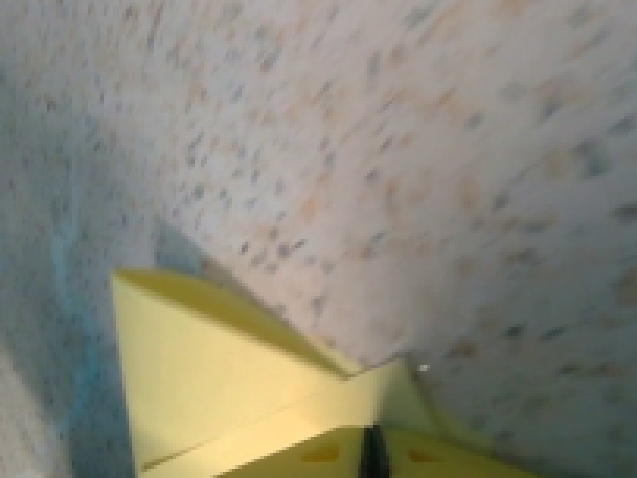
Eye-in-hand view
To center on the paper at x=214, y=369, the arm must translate left.
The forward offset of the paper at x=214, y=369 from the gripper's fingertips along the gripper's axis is 25 mm.
